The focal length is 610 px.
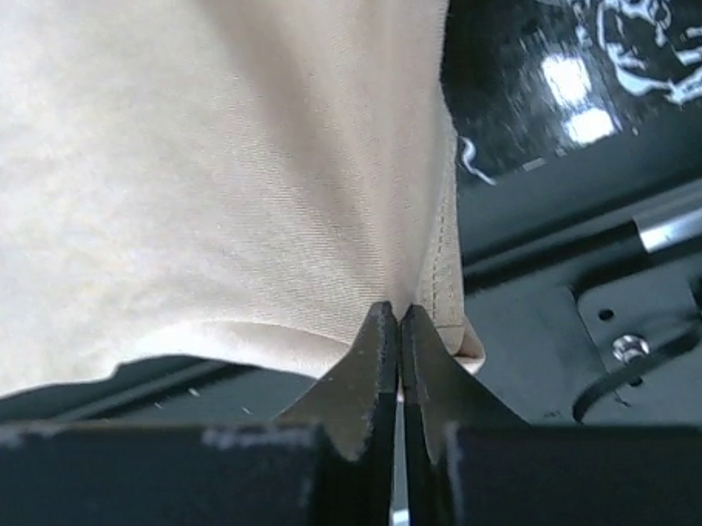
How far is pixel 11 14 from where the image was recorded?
0.705ft

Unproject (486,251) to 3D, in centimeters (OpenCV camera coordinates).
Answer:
(5.9, -0.5, 25.9)

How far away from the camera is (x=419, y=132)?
0.578 ft

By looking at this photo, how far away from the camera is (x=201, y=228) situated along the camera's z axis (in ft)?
0.785

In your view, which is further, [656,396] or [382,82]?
[656,396]

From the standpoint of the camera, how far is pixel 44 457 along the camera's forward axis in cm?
3.6

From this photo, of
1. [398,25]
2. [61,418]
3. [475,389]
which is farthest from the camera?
[61,418]

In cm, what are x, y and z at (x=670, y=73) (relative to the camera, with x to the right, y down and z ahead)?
(10.7, -6.4, 19.1)

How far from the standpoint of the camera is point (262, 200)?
22.2 centimetres

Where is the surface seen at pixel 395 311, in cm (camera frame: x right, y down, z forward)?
(1.0, 1.1, 14.1)

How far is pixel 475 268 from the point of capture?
261mm

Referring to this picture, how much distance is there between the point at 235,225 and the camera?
0.762 feet

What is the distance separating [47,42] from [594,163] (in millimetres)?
205

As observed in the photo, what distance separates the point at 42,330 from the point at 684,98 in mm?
292

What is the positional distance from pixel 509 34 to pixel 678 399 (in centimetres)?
17.7

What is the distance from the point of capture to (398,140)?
181mm

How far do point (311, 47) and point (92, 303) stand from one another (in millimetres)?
157

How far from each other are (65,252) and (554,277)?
20.5cm

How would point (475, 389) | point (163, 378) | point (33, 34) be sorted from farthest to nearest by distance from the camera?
point (163, 378)
point (33, 34)
point (475, 389)

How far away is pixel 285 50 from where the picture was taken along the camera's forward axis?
201 millimetres

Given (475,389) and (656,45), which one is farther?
(656,45)

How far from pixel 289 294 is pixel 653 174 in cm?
15.0

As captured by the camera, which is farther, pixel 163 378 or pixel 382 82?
pixel 163 378
